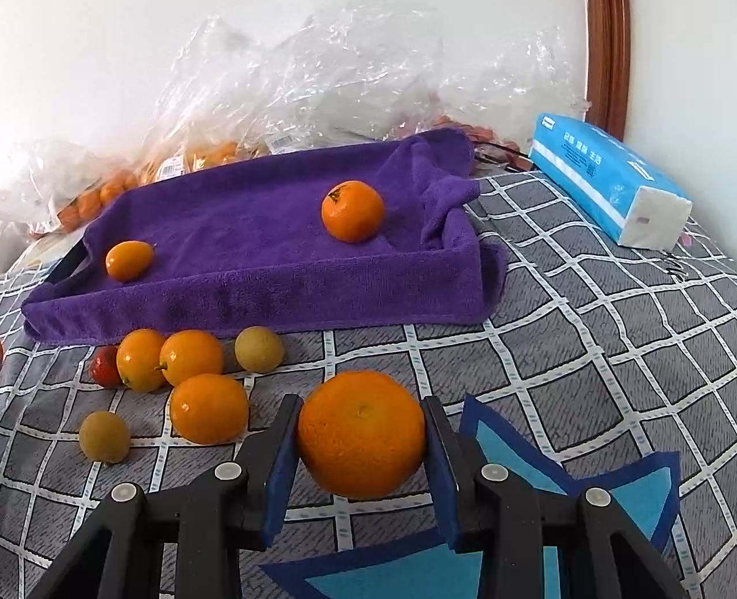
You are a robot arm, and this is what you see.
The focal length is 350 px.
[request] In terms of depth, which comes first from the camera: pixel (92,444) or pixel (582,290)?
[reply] pixel (92,444)
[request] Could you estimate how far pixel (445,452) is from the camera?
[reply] 84mm
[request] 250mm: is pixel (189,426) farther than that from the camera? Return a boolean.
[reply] false
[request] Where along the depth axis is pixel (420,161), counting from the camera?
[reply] 272mm
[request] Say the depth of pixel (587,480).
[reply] 106mm
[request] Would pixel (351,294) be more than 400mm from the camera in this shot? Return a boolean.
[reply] false
